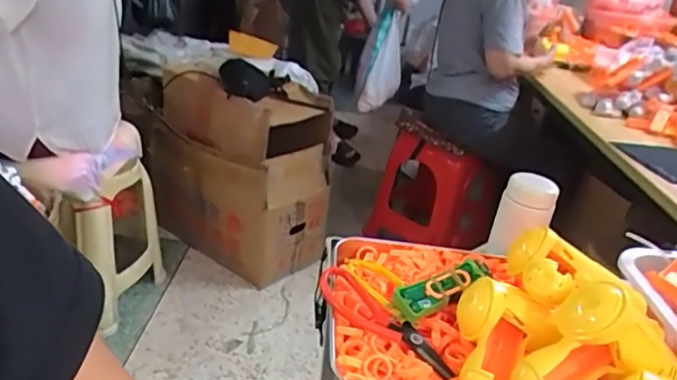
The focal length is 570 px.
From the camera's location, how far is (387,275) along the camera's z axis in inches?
22.79

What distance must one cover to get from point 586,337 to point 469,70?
1.619 meters

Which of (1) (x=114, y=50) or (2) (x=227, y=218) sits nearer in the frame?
(1) (x=114, y=50)

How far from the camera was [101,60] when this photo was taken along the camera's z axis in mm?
1334

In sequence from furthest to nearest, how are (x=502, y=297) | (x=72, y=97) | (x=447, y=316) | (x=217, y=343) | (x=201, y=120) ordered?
(x=201, y=120)
(x=217, y=343)
(x=72, y=97)
(x=447, y=316)
(x=502, y=297)

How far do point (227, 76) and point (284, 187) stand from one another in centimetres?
39.3

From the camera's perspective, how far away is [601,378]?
1.528 feet

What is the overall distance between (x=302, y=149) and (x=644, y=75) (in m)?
1.005

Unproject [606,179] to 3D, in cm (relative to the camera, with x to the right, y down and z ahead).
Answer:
(85.4, -3.3, 181.4)

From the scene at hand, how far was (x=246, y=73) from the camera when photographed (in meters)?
1.714

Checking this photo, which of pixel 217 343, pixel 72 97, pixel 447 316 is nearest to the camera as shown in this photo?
pixel 447 316

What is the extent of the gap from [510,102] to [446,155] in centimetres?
29.5

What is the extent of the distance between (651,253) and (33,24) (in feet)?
4.194

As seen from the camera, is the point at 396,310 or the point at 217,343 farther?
the point at 217,343

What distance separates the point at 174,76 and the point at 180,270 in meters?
0.623

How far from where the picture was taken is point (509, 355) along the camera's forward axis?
49.0 cm

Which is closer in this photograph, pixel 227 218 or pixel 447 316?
pixel 447 316

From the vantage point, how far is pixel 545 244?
0.558 metres

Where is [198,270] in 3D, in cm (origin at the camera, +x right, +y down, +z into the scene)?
(-45.5, 26.2, 185.2)

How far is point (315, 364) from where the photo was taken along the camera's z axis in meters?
1.482

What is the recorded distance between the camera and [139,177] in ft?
5.211

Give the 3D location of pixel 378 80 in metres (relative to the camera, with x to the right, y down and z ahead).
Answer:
(0.190, -0.526, 2.731)

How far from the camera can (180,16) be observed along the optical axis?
8.815ft
